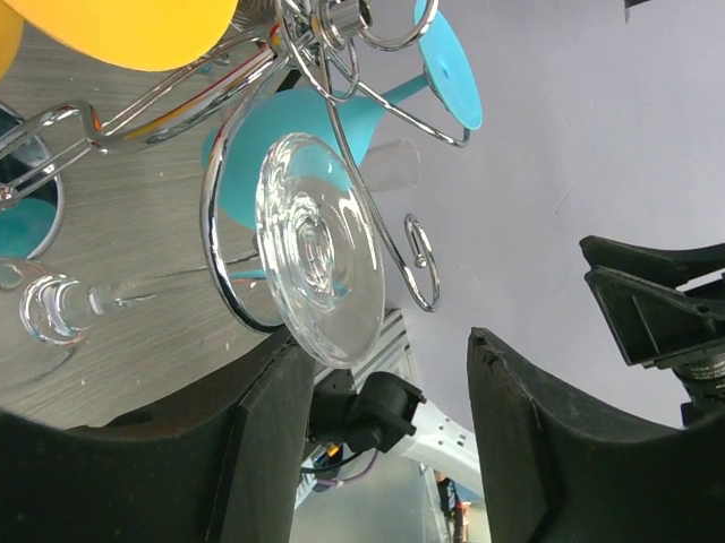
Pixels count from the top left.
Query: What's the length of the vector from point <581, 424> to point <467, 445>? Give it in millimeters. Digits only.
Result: 554
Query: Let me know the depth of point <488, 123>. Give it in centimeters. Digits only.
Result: 73.4
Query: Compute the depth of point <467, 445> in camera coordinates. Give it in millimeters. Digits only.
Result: 583
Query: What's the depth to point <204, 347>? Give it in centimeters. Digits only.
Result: 53.0
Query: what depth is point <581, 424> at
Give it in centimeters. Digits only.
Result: 7.0
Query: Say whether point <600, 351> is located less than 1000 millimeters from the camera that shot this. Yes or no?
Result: yes
